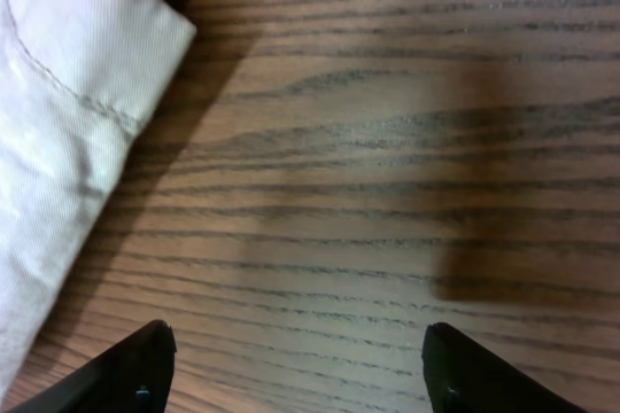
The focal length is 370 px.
Prompt: Work out how much the end effector should move sideways and vertically to point at the cloth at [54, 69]. I need it in cm. Leave out the unit. Positive means left and down.
Response: [7.3, -6.2]

Prompt: How far past the fingertips, in the pointing direction, is the cloth in cm? Leave out the unit.
Response: 4.5

